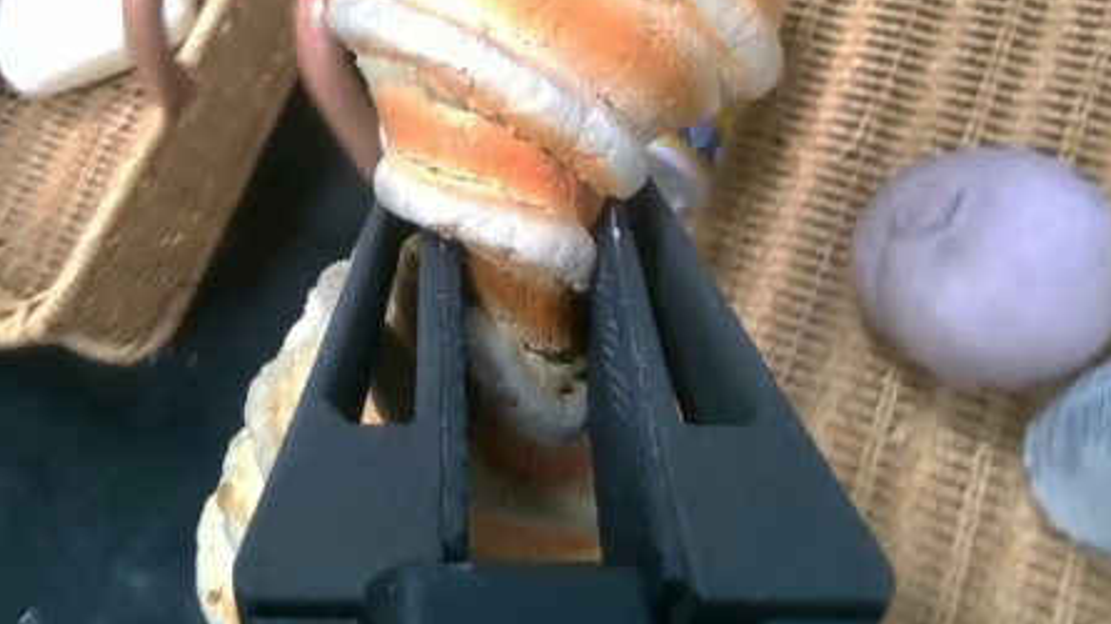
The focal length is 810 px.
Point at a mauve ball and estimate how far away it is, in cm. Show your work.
Pixel: (992, 250)
Edge pixels: (992, 148), (992, 385)
Span in the image = 385 − 148 = 237 px
True span ≈ 6.3 cm
Depth = focal length × true span / span in the image = 810 × 6.3 / 237 = 21.5 cm
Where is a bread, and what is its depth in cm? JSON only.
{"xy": [553, 23], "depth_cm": 9.7}
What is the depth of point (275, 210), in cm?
32.3
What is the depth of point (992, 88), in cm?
26.4
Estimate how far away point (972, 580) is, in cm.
23.2
